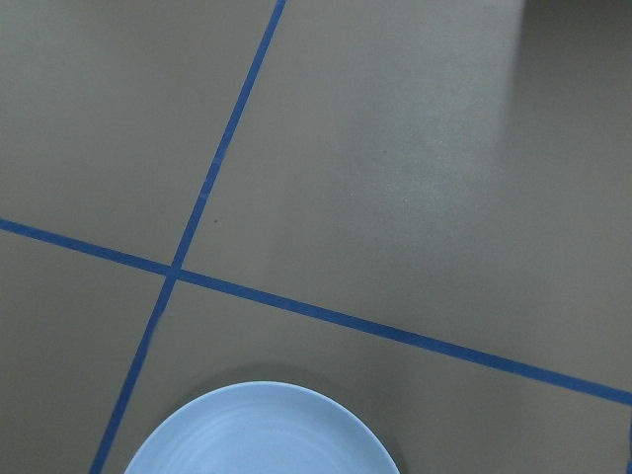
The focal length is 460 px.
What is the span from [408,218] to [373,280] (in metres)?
0.066

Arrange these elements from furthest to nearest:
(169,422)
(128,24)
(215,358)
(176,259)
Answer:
1. (128,24)
2. (176,259)
3. (215,358)
4. (169,422)

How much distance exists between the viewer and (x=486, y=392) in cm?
36.8

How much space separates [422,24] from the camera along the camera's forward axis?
0.481 m

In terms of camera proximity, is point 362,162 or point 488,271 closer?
point 488,271

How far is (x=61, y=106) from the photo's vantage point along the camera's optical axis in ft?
1.581

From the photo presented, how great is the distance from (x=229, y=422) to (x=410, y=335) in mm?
164

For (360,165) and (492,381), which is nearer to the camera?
(492,381)

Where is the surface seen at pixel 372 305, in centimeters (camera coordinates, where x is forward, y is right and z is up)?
(39.6, 4.8, -6.1)

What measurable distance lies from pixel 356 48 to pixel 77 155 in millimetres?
307

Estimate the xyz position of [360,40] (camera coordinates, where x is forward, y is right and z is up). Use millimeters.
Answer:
(480, 46, 204)

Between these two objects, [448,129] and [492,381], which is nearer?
[492,381]

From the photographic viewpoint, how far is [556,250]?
398 millimetres

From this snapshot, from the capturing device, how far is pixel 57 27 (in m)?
0.515

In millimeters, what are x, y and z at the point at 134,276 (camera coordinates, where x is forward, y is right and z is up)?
(419, -167, -37)

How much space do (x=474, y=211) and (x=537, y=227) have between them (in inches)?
2.20

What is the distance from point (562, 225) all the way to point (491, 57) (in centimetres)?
18.5

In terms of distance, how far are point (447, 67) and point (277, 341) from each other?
0.317 metres

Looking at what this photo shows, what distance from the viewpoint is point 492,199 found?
1.366ft

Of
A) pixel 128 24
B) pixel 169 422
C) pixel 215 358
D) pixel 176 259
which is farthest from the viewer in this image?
pixel 128 24

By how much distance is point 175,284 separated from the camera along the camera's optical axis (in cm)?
41.4

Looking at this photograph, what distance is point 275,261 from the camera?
414 mm

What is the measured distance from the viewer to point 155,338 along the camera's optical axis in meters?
0.400
